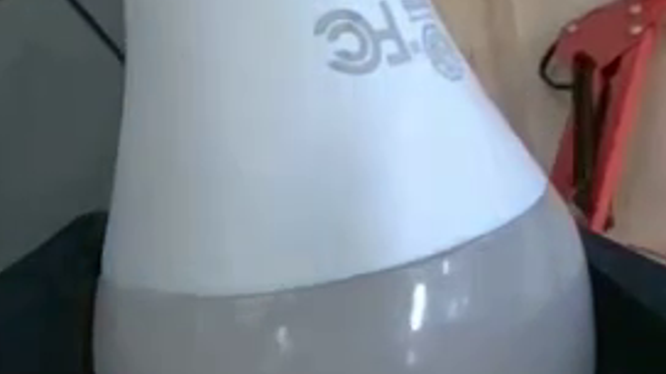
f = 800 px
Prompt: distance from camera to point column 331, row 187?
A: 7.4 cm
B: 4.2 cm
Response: A

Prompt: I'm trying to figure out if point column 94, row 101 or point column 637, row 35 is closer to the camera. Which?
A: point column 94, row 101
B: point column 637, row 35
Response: B

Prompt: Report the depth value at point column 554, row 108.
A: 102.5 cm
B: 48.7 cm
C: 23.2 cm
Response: B

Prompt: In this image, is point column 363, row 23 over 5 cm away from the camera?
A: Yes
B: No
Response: A

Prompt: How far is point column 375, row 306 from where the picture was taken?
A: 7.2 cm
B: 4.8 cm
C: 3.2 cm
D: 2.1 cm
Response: A

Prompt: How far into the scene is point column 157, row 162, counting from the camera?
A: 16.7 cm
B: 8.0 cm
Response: B

